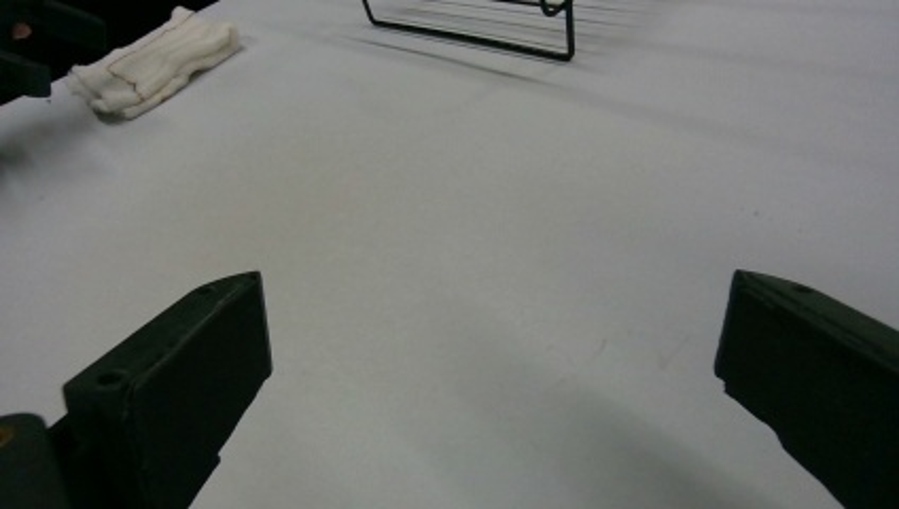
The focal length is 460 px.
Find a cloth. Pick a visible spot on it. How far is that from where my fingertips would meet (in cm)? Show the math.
Where the fingertips would meet: at (484, 289), depth: about 11.2 cm
Cloth: at (145, 71), depth: about 38.6 cm
Forward = object depth - fingertip depth = 38.6 - 11.2 = 27.4 cm
Right of the fingertips: about -26.5 cm
Down from the fingertips: about -16.5 cm
Distance = sqrt(forward^2 + right^2 + down^2) = sqrt(27.4^2 + (-26.5)^2 + (-16.5)^2) = 41.5 cm
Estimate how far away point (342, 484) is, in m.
0.142
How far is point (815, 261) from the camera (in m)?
0.156
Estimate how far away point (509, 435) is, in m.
0.141
